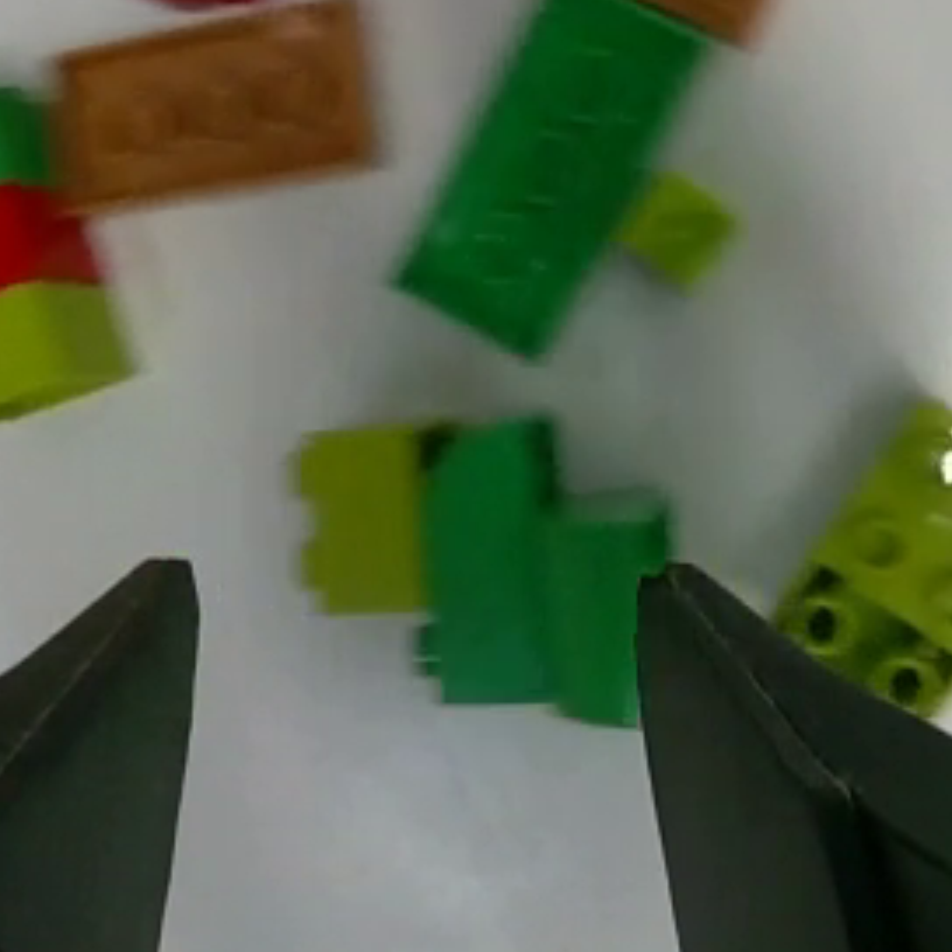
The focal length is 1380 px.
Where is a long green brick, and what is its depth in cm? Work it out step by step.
Position in the image: (554, 155)
Opposite edges: (469, 327), (637, 0)
Size in the image = sqrt((637 - 469)^2 + (327 - 0)^2) = 368 px
True size ≈ 6.4 cm
Depth = focal length * true size / size in the image = 1380 * 6.4 / 368 = 24.0 cm
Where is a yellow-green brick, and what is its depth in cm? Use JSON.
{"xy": [929, 558], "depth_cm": 22.0}
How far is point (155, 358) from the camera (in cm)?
27.5
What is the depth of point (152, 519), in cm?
27.6
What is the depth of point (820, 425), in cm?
24.2
